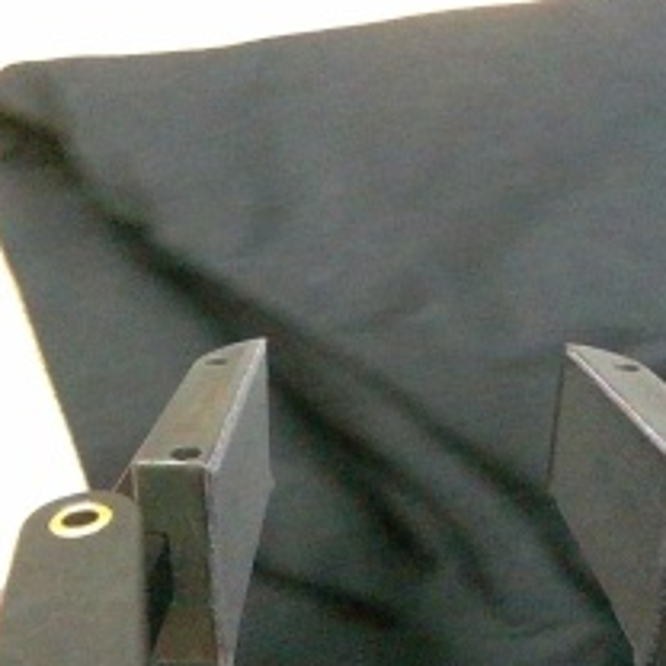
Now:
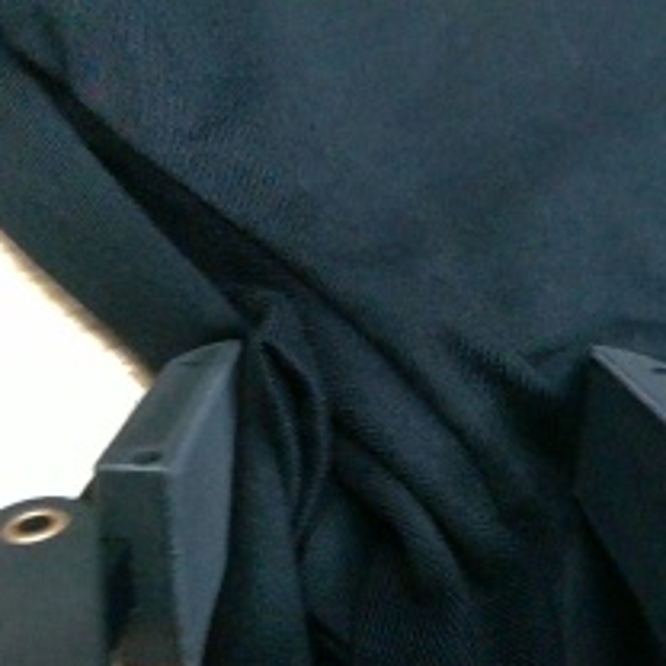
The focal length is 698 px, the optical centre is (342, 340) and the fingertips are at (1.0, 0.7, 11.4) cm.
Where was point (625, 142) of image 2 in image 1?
[590, 191]
